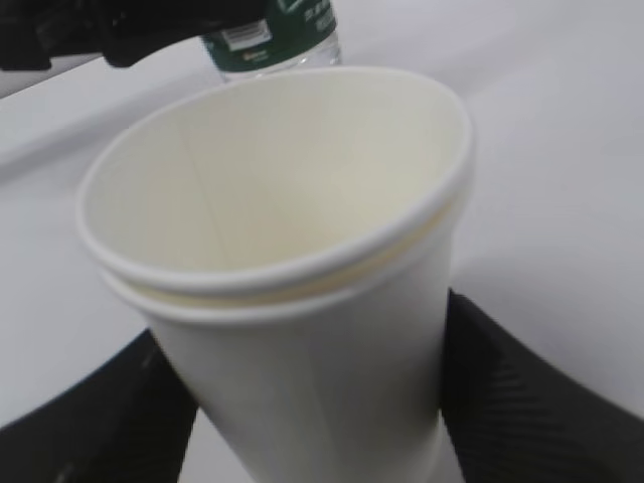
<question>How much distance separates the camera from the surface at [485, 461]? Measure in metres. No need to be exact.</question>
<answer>About 0.09m</answer>
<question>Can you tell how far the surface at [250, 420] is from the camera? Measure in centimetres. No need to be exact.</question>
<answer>About 9cm</answer>
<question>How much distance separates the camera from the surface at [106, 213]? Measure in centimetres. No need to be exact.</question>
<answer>About 9cm</answer>
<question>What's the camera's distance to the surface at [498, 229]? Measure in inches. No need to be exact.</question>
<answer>About 8in</answer>
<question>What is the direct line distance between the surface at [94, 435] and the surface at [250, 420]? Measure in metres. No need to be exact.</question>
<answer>About 0.03m</answer>
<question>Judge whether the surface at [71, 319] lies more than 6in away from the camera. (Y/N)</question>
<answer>Y</answer>
